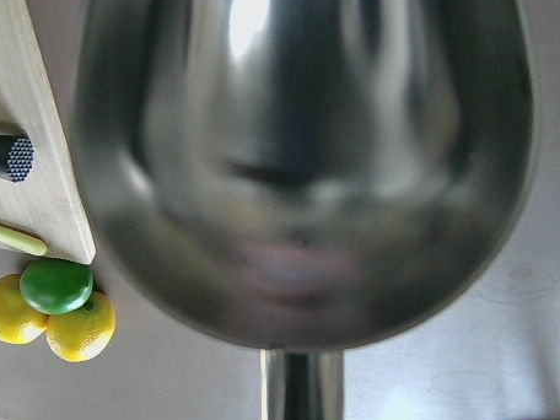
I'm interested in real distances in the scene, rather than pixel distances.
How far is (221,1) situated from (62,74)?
290 millimetres

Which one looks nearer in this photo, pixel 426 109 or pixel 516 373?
pixel 426 109

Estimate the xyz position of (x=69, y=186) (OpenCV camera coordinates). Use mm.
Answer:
(-160, -18, 424)

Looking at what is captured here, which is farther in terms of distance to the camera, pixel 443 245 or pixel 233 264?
pixel 443 245

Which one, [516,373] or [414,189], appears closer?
[414,189]

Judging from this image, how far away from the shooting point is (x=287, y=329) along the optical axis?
0.084 meters

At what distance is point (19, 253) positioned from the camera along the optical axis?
54.1 centimetres

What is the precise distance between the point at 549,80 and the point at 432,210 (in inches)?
9.97

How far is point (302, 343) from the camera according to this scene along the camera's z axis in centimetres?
8.4

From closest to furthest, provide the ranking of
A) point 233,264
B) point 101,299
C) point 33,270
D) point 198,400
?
1. point 233,264
2. point 33,270
3. point 101,299
4. point 198,400

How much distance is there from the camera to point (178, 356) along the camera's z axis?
2.183ft

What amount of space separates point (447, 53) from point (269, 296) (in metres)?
0.059

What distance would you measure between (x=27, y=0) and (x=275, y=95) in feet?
0.939

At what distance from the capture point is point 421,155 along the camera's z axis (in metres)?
0.095

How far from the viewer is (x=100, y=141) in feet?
0.320

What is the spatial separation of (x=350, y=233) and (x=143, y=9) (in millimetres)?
59

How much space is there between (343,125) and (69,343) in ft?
1.694

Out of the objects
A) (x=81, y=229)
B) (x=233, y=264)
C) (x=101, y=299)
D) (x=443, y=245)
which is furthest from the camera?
(x=101, y=299)

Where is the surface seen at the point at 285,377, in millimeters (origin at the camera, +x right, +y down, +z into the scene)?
(1, 24, 83)

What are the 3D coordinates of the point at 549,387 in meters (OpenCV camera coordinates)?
(0.263, 0.173, 0.577)

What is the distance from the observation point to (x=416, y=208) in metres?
0.093

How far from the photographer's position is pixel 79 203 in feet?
1.463

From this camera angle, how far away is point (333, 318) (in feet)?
0.281
